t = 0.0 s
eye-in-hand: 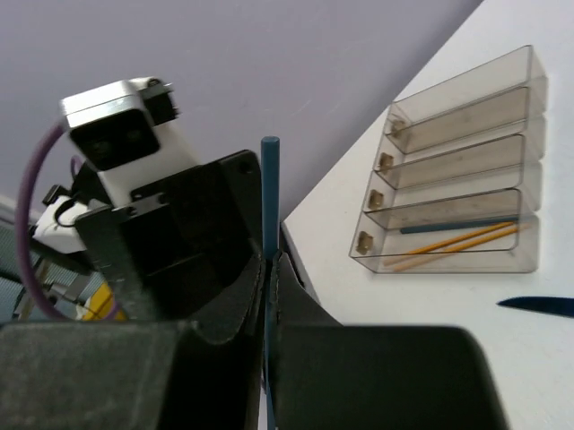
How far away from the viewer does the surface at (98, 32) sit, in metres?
0.620
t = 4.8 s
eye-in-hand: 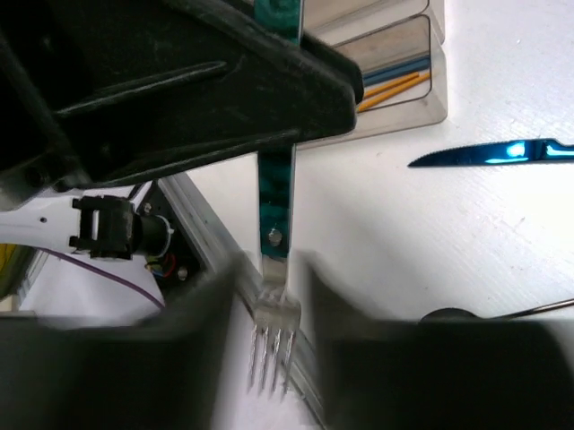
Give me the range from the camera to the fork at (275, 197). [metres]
0.115
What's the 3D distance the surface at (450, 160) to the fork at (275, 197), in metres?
0.267
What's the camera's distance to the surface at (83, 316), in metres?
0.697
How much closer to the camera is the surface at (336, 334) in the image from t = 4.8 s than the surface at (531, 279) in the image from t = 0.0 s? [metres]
0.321
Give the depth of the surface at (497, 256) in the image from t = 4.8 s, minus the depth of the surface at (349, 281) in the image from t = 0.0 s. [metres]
-0.301
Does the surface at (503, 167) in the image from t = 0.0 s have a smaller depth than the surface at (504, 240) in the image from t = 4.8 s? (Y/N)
N.
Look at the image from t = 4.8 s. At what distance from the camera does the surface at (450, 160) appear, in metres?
0.326
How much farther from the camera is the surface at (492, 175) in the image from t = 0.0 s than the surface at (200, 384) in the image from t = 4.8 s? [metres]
0.407
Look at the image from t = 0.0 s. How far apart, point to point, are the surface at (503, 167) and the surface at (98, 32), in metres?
0.702
